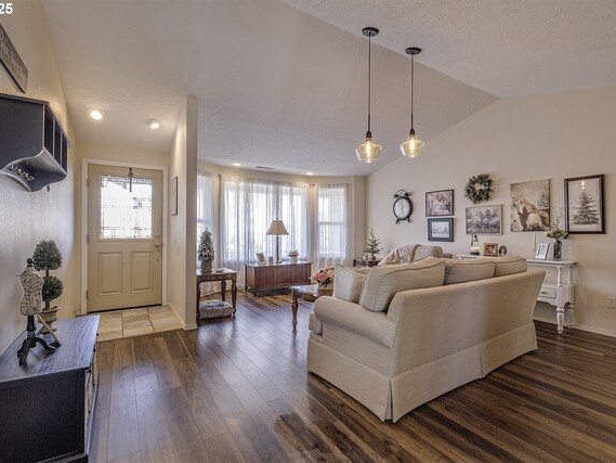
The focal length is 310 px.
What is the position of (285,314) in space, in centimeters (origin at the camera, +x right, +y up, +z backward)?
(-32, -118, -446)

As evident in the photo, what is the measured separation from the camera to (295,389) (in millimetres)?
2362

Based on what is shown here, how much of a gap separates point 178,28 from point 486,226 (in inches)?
183

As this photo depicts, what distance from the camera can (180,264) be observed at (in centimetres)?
400

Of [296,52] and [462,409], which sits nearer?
[462,409]

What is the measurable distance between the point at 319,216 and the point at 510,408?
17.5ft

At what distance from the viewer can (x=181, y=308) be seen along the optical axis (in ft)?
12.8

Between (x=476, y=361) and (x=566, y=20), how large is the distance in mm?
2682

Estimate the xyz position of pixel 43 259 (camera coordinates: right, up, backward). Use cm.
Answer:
(-166, -18, -199)

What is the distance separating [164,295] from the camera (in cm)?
487

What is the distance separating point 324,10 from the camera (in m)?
2.45

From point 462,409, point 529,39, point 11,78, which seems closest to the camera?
point 11,78

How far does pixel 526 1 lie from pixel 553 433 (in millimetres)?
2801

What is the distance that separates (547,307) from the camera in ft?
13.6

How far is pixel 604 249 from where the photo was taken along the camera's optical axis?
3.62 m

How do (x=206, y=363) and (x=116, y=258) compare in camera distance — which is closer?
(x=206, y=363)

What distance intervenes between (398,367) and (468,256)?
3.19m

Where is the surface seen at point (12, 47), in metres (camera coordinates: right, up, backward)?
(-1.60, 1.00, -1.71)

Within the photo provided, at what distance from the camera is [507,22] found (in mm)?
2420

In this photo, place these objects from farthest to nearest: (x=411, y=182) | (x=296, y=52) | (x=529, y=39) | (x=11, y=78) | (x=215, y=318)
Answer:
(x=411, y=182), (x=215, y=318), (x=296, y=52), (x=529, y=39), (x=11, y=78)

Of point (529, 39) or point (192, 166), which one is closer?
point (529, 39)

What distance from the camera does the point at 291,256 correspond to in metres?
6.15

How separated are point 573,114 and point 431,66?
202cm
